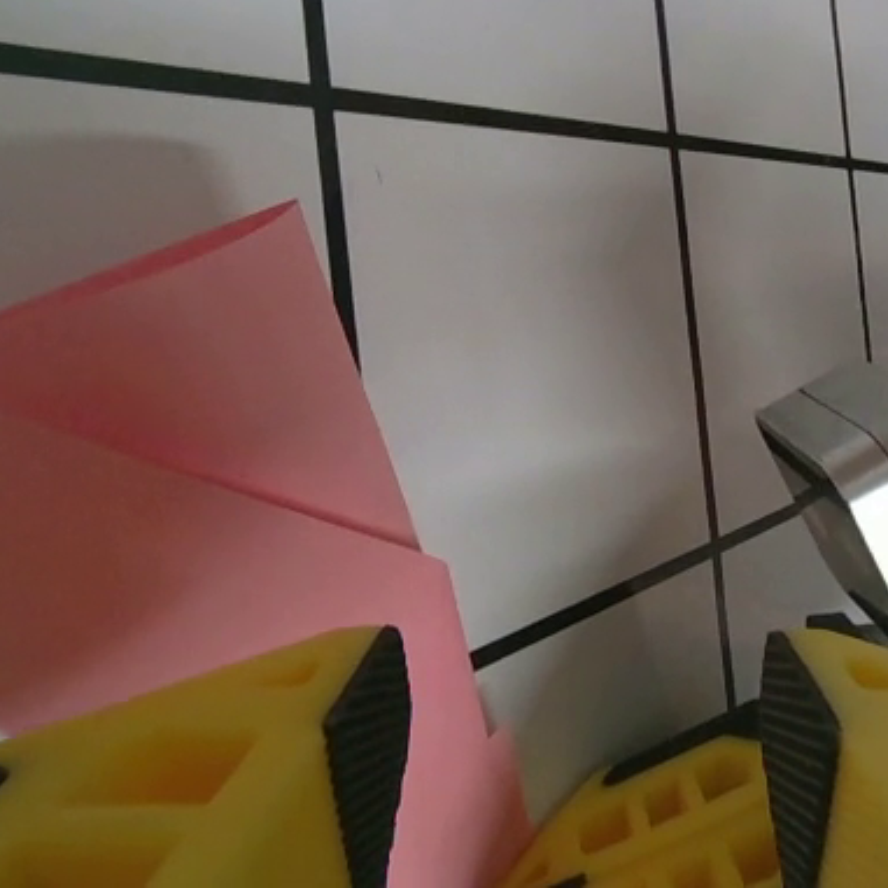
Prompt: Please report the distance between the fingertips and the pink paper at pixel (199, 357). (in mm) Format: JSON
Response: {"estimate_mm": 73}

